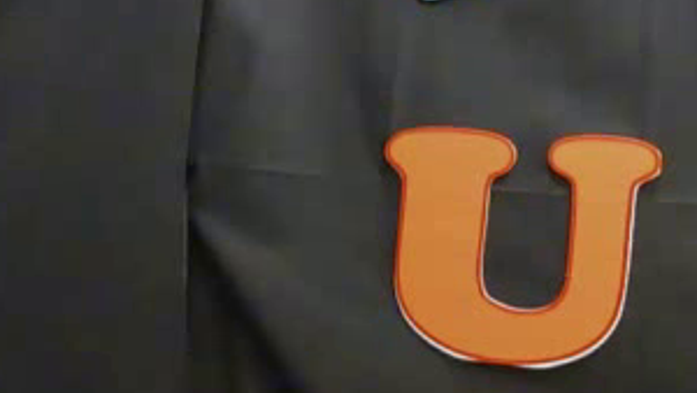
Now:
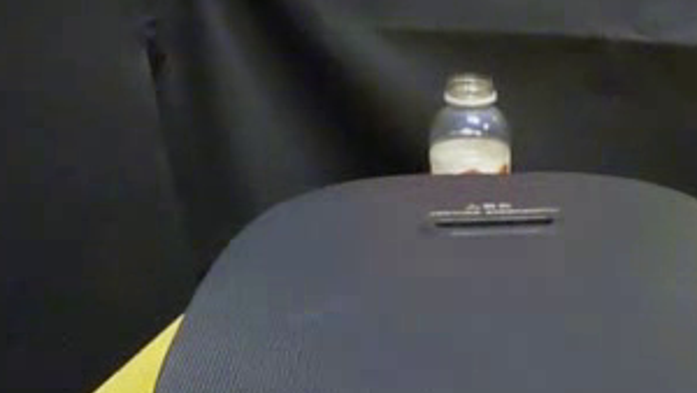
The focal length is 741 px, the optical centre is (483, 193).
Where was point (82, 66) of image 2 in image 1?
out of view
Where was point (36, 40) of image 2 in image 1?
out of view
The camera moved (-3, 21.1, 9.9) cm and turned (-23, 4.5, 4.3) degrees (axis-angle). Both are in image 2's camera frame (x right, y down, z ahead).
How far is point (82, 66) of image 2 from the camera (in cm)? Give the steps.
In image 1: out of view, so can't triangulate
Estimated depth: about 73.1 cm
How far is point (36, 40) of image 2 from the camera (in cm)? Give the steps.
In image 1: out of view, so can't triangulate
Estimated depth: about 67.3 cm
